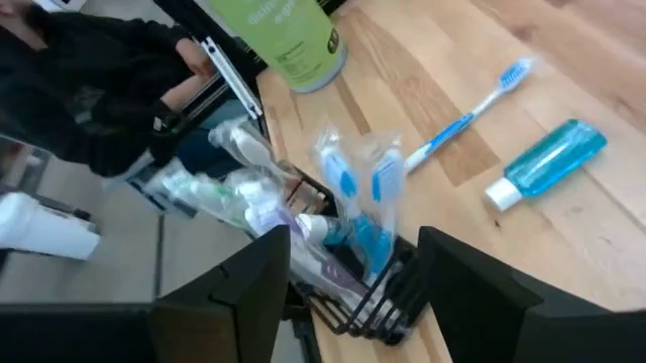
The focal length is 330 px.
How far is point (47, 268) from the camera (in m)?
2.873
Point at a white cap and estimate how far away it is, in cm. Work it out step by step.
Location: (503, 193)
Edge pixels: (494, 182), (511, 205)
Size in pixels = sqrt((511 - 494)^2 + (205 - 182)^2) = 29 px
Physical size ≈ 2.2 cm
Depth = focal length * physical size / size in pixels = 330 * 2.2 / 29 = 25.0 cm
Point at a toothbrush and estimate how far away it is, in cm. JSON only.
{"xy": [517, 72], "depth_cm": 30.6}
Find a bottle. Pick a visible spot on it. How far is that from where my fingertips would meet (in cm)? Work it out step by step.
Where the fingertips would meet: at (355, 238), depth ≈ 10.9 cm
Bottle: at (572, 142), depth ≈ 25.0 cm
Forward = object depth - fingertip depth = 25.0 - 10.9 = 14.1 cm
Right of the fingertips ≈ 18.1 cm
Down from the fingertips ≈ -4.9 cm
Straight-line distance = sqrt(forward^2 + right^2 + down^2) = sqrt(14.1^2 + 18.1^2 + (-4.9)^2) = 23.5 cm
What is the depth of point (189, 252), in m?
1.857
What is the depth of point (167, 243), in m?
2.025
